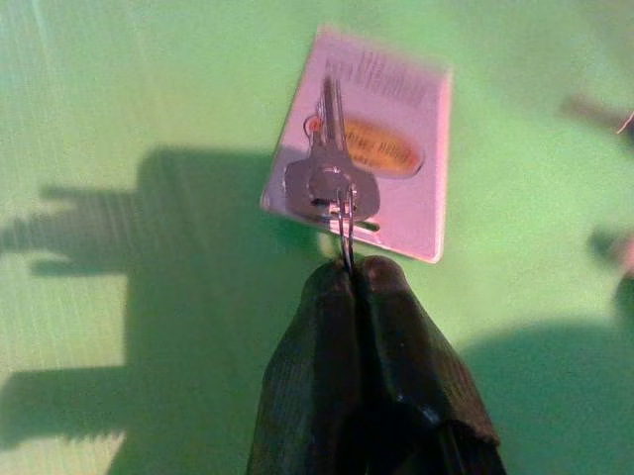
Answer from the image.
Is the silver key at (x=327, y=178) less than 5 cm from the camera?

No.

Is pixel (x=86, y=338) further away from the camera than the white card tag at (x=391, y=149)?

No.

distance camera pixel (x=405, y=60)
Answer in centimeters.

14.1 cm.

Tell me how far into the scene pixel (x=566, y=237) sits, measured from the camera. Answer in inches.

5.2 in.

